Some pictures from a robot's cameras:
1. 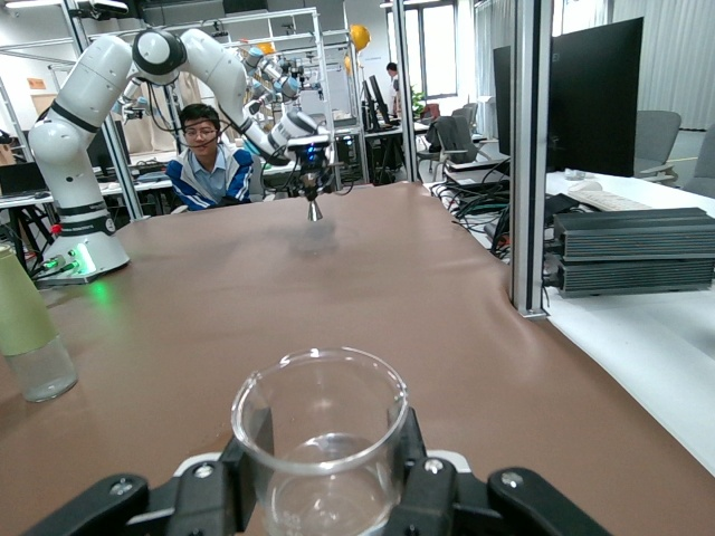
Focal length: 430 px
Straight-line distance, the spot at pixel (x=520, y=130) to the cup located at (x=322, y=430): 56.2 centimetres.
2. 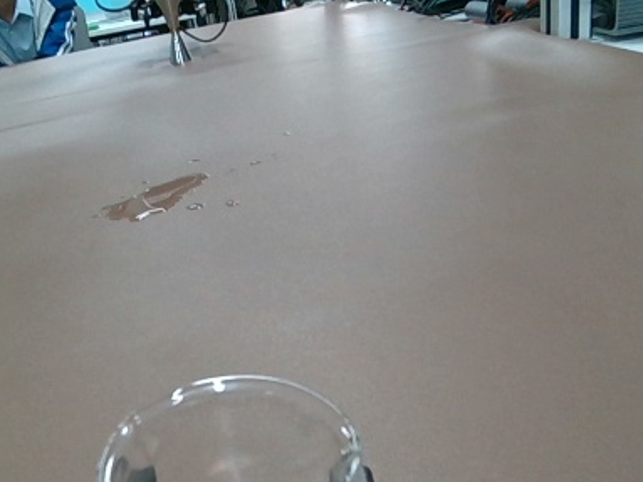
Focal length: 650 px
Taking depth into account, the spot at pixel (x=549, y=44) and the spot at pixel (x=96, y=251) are 56.3 centimetres apart.
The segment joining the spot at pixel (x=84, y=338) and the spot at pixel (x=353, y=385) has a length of 13.5 centimetres.
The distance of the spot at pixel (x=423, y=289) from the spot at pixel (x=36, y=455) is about 17.2 centimetres.
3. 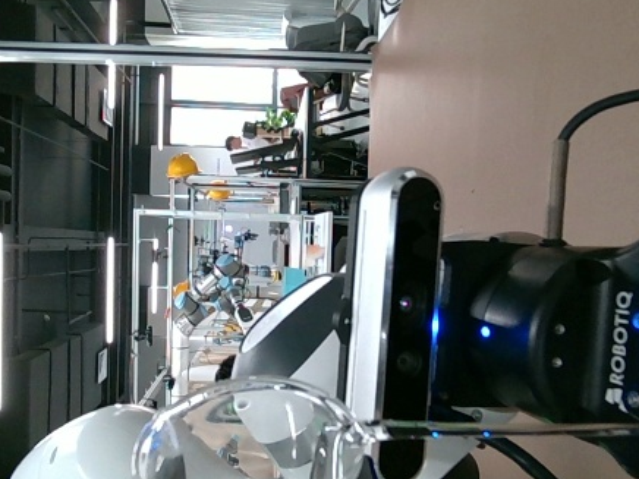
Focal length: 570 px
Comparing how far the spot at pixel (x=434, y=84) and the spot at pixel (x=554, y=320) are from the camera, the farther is the spot at pixel (x=434, y=84).
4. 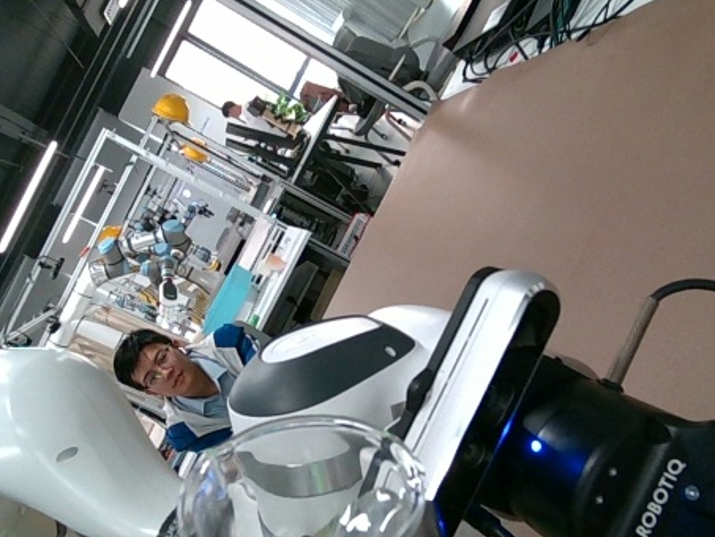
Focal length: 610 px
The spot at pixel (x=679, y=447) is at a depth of 23.4 centimetres.
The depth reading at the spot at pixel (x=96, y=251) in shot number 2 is 39.4 centimetres.
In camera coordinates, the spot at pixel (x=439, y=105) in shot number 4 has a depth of 142.7 centimetres.
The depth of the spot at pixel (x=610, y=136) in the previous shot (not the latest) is 45.8 centimetres.
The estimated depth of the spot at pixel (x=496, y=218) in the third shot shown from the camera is 67.2 centimetres.
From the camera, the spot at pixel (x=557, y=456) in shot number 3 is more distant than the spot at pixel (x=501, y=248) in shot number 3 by 25.0 centimetres.
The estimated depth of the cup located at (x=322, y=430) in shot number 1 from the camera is 16.1 centimetres.
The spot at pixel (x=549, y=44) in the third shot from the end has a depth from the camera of 73.3 centimetres.
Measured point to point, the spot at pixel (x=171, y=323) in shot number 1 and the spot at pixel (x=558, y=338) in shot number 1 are 68.8 centimetres apart.
